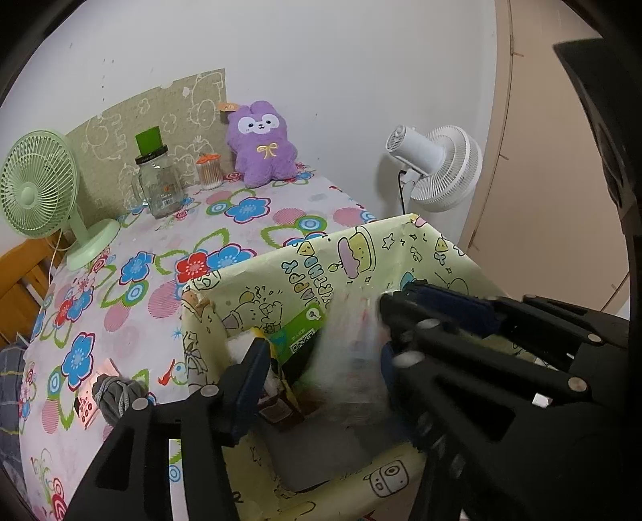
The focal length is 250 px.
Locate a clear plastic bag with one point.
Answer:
[353, 361]

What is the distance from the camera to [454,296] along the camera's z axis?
0.118 metres

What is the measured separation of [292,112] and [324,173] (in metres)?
0.216

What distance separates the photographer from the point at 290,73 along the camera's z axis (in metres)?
0.445

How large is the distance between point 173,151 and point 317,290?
54.0 cm

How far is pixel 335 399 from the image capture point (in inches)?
5.70

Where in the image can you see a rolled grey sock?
(116, 397)

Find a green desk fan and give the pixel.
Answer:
(39,192)

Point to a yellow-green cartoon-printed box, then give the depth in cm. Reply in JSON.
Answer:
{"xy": [321, 257], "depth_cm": 17.9}

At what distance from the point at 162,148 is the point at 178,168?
5.99 inches

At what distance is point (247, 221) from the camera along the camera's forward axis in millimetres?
377

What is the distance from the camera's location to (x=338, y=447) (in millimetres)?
151

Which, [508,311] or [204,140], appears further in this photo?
[204,140]

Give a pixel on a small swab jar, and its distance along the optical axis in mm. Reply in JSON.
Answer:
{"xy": [209, 171], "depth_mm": 462}

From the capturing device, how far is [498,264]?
993 mm

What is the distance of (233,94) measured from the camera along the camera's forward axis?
0.429 m

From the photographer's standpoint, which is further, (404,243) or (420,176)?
(420,176)

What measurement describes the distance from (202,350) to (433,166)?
69.7 centimetres

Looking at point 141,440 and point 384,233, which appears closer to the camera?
point 141,440

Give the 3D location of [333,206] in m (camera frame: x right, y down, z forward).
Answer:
(0.016, -0.124, 0.403)

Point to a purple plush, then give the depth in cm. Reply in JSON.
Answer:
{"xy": [260, 144], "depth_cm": 43.9}

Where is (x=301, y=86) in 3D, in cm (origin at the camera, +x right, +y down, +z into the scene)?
(-5.7, -48.9, 48.0)

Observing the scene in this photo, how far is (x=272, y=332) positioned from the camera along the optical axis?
20.0cm
